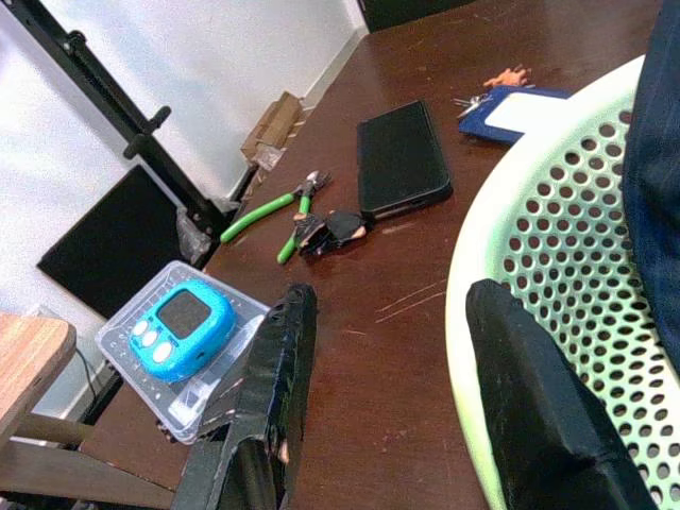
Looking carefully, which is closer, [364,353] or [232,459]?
[232,459]

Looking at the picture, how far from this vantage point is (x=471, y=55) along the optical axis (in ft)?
1.599

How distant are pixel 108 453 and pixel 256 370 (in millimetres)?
302

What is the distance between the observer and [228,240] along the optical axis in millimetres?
438

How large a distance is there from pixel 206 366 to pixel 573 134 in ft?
0.736

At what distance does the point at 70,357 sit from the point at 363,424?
31.5cm

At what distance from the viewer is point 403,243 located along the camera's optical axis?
0.323 metres

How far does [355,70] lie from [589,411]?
623 mm

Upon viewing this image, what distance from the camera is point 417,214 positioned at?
339 mm

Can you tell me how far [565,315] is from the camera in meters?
0.199

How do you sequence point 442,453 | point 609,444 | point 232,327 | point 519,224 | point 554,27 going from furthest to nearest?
point 554,27, point 232,327, point 442,453, point 519,224, point 609,444

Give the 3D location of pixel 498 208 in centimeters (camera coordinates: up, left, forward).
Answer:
(1.7, -6.1, 16.8)

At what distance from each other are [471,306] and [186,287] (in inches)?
8.85

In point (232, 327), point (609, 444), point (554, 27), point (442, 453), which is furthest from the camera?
point (554, 27)

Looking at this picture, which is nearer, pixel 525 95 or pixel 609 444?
pixel 609 444

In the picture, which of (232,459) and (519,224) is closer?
(232,459)

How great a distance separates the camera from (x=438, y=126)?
41.4 cm

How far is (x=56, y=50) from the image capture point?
101.0 centimetres

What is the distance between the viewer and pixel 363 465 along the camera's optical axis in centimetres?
22.6

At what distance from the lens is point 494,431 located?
0.270 ft

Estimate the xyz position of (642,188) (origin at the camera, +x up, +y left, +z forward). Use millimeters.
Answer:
(25, -119, 171)

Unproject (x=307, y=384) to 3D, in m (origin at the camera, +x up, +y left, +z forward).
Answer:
(-0.027, 0.007, 0.090)

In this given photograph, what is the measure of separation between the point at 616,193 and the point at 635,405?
0.089 meters
